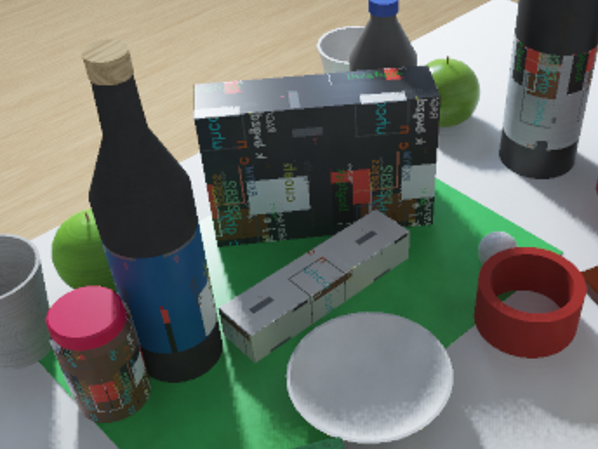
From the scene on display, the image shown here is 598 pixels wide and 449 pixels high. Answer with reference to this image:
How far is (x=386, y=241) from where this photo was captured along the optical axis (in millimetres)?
798

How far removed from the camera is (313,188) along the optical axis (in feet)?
2.70

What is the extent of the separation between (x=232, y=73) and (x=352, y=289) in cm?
191.2

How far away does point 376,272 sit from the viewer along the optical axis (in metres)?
0.80

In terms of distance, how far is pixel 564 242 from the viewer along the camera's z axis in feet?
2.75

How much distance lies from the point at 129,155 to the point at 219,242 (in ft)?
0.90

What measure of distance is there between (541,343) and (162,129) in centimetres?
183.0

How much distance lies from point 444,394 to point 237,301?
8.10 inches

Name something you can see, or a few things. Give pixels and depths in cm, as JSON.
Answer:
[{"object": "jar", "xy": [98, 354], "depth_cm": 64.4}, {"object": "cup", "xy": [6, 317], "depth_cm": 70.3}, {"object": "bottle", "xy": [557, 33], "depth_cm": 80.4}]

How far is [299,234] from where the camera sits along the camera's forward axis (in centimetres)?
85.9

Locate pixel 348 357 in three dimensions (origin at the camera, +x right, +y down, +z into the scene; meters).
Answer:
(0.044, 0.119, 0.729)

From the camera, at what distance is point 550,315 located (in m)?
0.70

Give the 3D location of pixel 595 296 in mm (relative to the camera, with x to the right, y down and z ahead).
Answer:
(283, 68, 765)

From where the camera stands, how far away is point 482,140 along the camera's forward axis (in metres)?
0.98

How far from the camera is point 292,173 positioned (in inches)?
31.81
